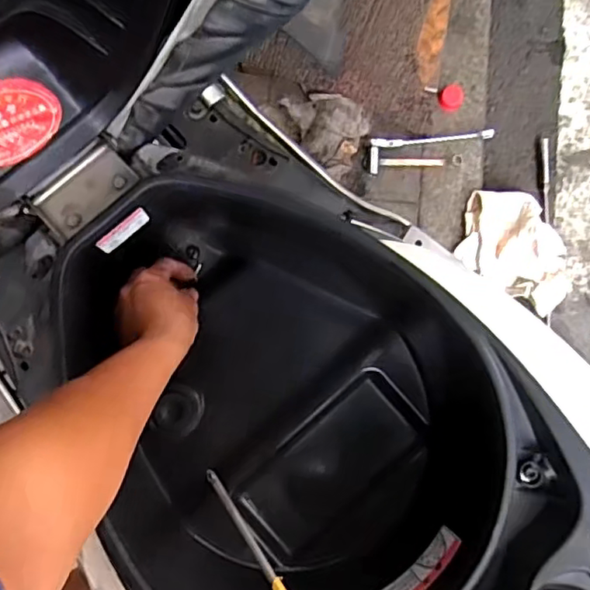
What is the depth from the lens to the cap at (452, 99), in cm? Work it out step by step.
Edge pixels: (450, 83), (450, 112)
Physical size parallel to the image plane ≈ 5.5 cm
Apparent size = 112 − 83 = 29 px
Focal length ≈ 590 px
Depth = focal length × physical size ÷ apparent size = 590 × 5.5 ÷ 29 = 111.9 cm
